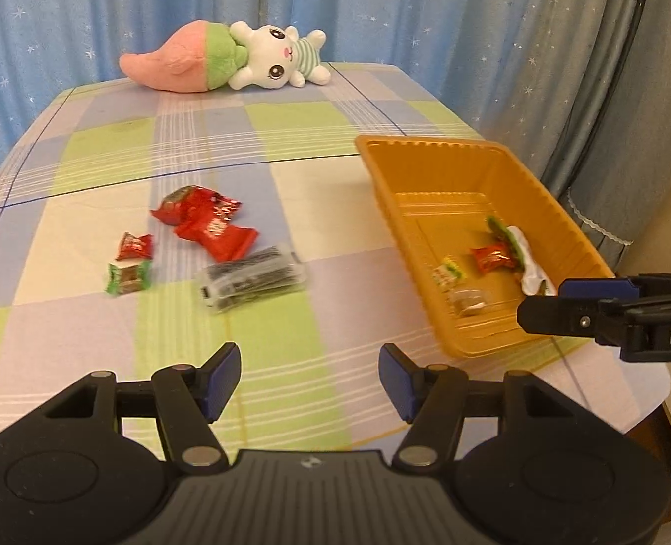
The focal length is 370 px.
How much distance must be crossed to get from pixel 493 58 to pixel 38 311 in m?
1.128

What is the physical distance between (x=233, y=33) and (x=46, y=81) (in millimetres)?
519

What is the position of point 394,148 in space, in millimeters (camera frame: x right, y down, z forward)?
(67, -139, 399)

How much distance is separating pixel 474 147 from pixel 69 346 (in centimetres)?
48.6

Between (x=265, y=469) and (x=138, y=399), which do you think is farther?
(x=138, y=399)

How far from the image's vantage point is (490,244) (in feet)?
1.299

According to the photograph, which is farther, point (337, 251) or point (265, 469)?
point (337, 251)

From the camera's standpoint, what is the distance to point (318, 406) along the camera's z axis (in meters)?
0.257

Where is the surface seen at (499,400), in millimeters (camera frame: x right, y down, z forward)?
(43, 33, 87)

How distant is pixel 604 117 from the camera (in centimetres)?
99.0

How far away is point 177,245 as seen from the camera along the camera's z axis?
13.39 inches

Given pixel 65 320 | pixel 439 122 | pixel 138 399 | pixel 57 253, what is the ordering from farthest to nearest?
pixel 439 122 > pixel 57 253 > pixel 65 320 > pixel 138 399

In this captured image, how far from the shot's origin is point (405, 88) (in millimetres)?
687

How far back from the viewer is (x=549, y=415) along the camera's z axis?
0.073 metres

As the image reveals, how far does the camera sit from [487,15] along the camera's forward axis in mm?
769

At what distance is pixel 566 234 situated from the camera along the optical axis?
13.35 inches

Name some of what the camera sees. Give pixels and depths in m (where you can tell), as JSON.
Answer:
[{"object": "green candy", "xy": [129, 277], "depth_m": 0.289}, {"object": "orange tray", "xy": [381, 158]}, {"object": "small red candy", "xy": [134, 245], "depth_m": 0.312}, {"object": "dark clear pack", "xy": [253, 277]}]

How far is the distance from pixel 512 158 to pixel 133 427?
0.485m
